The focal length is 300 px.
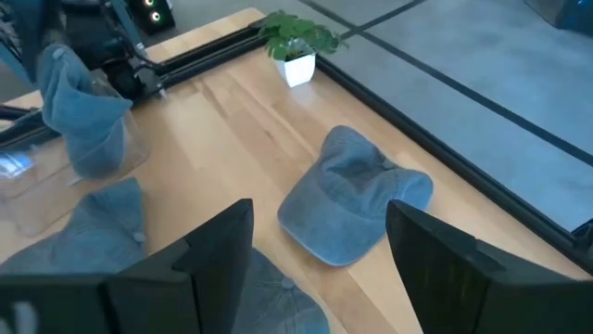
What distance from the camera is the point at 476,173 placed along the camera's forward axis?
0.453 m

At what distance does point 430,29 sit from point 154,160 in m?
2.346

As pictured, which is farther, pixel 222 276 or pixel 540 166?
pixel 540 166

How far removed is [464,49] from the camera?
2.052 m

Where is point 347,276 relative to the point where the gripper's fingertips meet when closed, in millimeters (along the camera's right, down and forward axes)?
(56, 124, 283)

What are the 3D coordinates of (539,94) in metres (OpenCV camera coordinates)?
(1.405, -0.421, 1.725)

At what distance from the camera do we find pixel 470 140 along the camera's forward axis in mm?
1561

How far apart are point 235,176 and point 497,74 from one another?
199.9 centimetres

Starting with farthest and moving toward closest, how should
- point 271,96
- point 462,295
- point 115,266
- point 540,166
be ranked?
point 540,166
point 271,96
point 115,266
point 462,295

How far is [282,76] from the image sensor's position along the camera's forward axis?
644mm

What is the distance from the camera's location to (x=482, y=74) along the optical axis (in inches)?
73.67

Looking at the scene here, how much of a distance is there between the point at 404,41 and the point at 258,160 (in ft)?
6.760

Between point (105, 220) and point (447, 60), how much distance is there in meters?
2.179

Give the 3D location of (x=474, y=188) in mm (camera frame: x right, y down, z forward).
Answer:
(269, 33, 452)

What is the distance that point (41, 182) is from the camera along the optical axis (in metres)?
0.424

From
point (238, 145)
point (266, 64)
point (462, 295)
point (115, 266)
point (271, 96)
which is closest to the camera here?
point (462, 295)

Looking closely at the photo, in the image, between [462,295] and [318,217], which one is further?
[318,217]

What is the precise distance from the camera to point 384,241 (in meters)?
0.416

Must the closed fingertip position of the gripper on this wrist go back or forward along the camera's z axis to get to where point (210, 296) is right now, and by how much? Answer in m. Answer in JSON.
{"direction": "back", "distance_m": 0.047}

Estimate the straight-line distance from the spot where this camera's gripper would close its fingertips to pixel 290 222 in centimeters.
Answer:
30.6

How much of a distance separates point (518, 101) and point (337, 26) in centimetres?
137.6

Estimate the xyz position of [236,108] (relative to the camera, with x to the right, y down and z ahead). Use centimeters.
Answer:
(-12.0, -11.9, 60.7)

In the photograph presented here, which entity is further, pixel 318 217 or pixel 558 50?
pixel 558 50

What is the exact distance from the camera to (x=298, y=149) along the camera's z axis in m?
0.529

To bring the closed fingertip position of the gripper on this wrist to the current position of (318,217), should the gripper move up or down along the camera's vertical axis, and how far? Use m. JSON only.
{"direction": "down", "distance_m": 0.048}

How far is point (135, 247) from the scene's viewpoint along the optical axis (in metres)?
0.385

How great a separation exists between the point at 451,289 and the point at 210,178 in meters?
0.472
